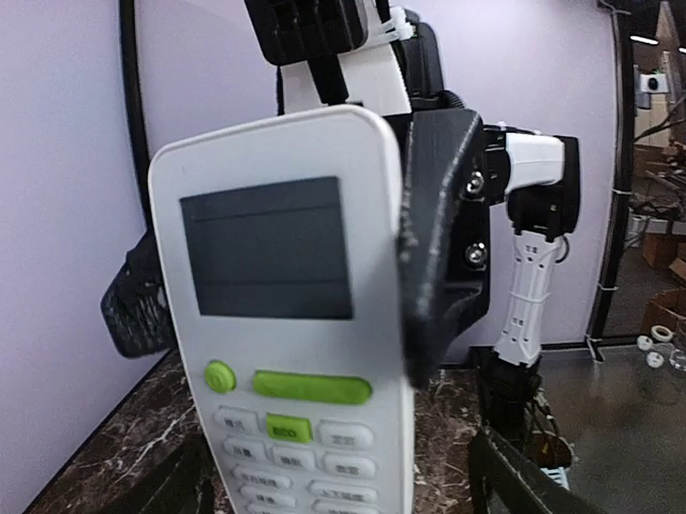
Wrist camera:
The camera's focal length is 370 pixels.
The range offset of the surface at x=168, y=341 beyond the surface at x=398, y=376 is 2 cm.
The surface at x=97, y=470 lies at a distance from the surface at x=172, y=427 of about 17 cm.
The distance from the camera to the surface at x=181, y=299 is 8 cm.
